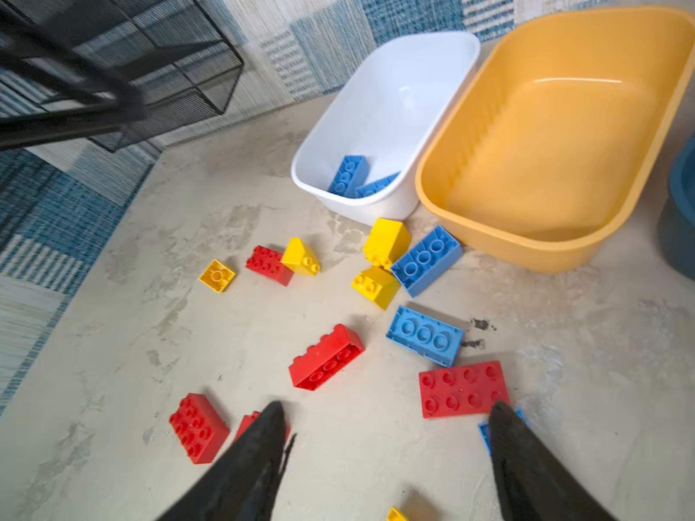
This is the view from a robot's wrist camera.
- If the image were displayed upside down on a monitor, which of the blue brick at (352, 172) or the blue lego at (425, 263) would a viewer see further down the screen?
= the blue brick
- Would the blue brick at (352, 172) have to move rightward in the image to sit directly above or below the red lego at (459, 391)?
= yes
